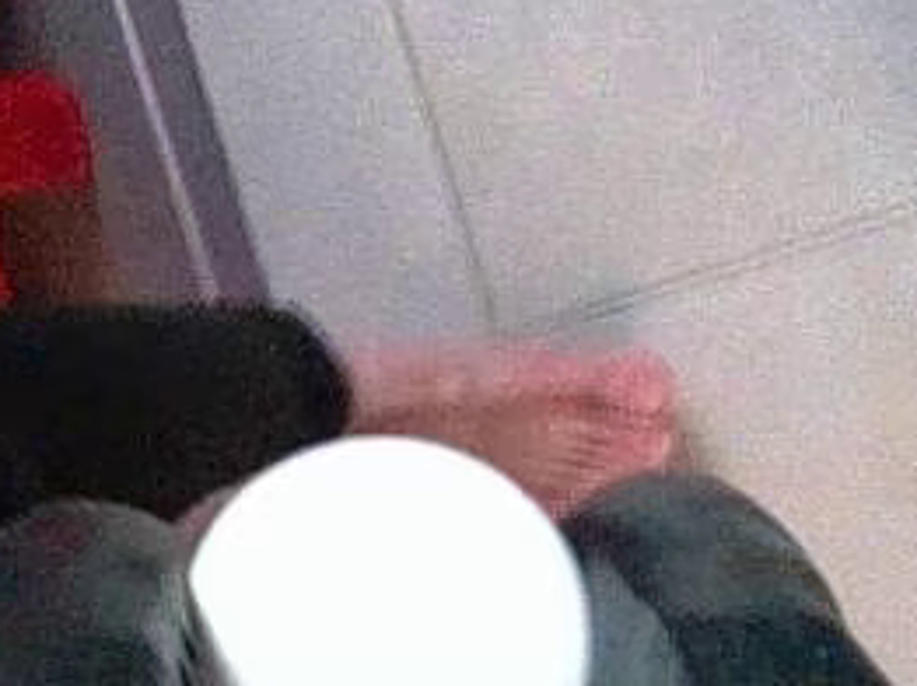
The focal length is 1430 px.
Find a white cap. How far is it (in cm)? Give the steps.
Location: (390, 610)
Edge pixels: (209, 670), (585, 635)
Apparent size = √((585 − 209)² + (670 − 635)²) = 378 px
Physical size ≈ 2.3 cm
Depth = focal length × physical size ÷ apparent size = 1430 × 2.3 ÷ 378 = 8.7 cm
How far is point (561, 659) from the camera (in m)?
0.088
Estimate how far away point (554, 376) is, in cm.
59.6
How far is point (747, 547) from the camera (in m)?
0.084
